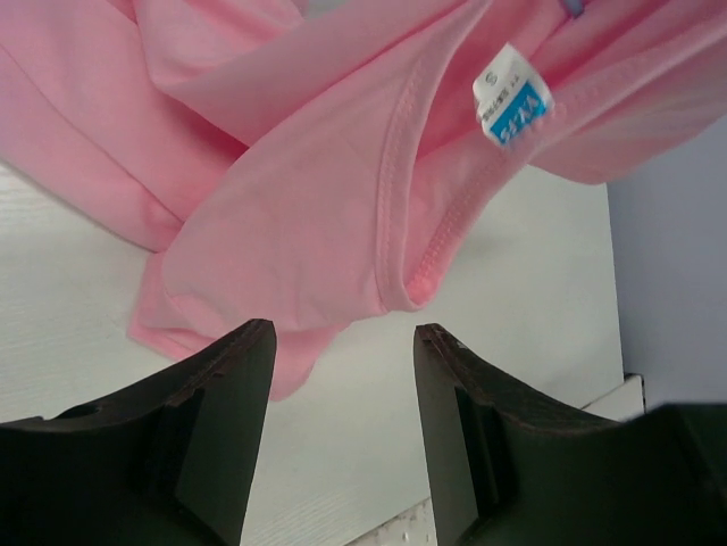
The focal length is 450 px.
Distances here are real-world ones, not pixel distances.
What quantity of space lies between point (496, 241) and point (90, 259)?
0.38 m

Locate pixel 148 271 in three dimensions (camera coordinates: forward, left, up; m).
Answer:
(0.277, 0.132, 0.005)

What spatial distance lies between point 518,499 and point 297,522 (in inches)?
12.86

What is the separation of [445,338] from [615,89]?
3.75 inches

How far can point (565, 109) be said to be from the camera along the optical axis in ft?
0.47

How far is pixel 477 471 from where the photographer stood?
0.08 meters

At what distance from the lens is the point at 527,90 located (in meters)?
0.15

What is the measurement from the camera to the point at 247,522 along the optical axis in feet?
1.04

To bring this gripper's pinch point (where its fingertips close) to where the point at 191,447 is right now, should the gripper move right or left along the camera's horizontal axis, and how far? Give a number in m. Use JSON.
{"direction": "left", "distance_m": 0.024}

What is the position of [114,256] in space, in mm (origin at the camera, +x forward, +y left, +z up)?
(270, 150, 14)

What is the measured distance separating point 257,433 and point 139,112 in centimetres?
22.6

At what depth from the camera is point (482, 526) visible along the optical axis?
0.251 ft

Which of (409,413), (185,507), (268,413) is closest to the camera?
(185,507)

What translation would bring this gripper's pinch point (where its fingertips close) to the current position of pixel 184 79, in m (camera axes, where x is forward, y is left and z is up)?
(0.097, 0.092, 0.129)

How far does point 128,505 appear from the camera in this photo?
0.06 m

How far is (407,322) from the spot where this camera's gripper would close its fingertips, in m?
0.26

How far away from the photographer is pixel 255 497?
32.0 cm

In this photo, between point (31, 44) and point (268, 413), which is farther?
point (268, 413)

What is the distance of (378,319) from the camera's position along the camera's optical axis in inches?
15.30

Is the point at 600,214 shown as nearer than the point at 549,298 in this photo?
No

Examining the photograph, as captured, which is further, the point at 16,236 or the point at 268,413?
the point at 268,413

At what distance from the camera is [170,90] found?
24.4cm

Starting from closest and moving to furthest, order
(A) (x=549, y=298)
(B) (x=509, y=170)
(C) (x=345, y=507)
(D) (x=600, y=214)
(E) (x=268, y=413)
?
(B) (x=509, y=170) < (E) (x=268, y=413) < (C) (x=345, y=507) < (A) (x=549, y=298) < (D) (x=600, y=214)

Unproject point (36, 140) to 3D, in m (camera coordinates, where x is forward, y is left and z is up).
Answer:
(0.247, 0.181, 0.078)

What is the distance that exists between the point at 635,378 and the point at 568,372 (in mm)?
185

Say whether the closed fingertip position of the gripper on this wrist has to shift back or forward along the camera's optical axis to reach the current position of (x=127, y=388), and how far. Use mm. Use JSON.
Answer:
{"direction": "back", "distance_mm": 63}

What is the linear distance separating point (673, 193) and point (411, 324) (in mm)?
458
